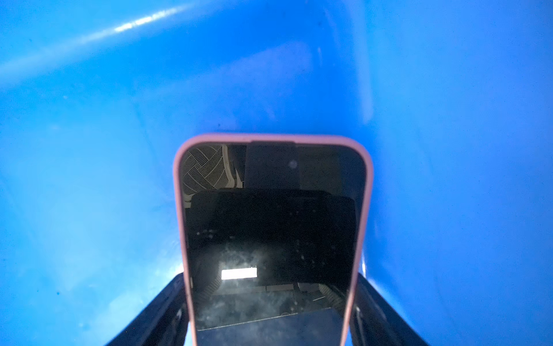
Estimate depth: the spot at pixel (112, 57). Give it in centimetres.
I'd say 7.1 cm.
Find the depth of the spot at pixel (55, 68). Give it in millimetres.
Looks like 73 mm.
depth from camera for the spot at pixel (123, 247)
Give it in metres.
It's about 0.094 m away.
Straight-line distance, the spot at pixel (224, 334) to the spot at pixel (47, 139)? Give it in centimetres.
Straight line: 10.6 cm.
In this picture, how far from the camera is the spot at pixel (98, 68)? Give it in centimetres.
Maybe 7.3 cm.
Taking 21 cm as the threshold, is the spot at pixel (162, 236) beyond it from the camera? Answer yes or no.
No.
